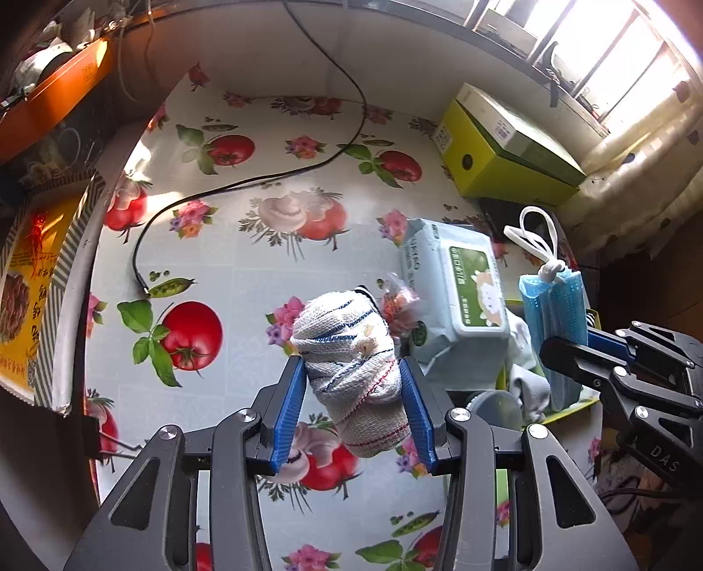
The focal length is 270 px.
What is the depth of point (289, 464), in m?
0.206
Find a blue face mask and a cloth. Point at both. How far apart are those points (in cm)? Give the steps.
Blue face mask: pixel (552, 294), depth ≈ 10.5 cm
Cloth: pixel (342, 340), depth ≈ 11.3 cm
Gap in the image plane ≈ 10.4 cm
Depth gap = 11.3 − 10.5 = 0.8 cm
Straight-line distance = √(gap in the image plane² + depth gap²) = √(10.4² + 0.8²) = 10.4 cm
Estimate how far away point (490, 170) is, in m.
0.316
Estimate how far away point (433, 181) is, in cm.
37.1
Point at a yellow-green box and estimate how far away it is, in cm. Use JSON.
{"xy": [482, 173], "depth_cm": 32.4}
